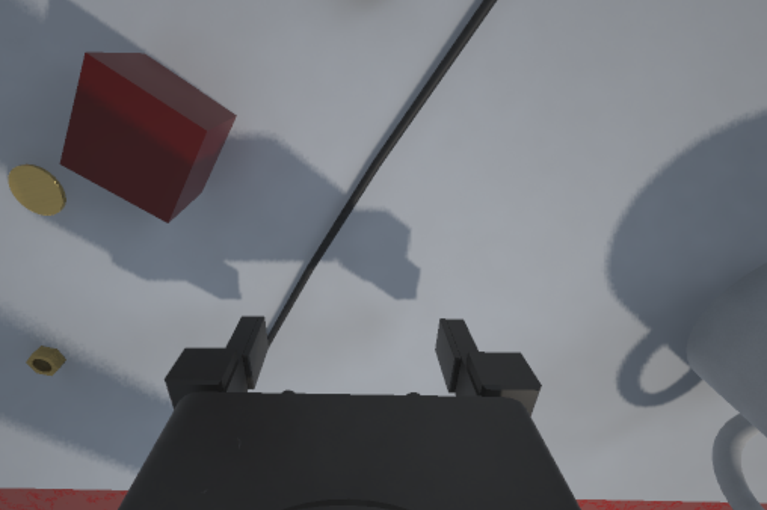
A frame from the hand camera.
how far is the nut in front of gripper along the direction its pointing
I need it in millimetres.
19
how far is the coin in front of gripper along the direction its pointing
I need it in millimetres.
15
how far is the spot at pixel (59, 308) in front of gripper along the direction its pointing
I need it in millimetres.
20
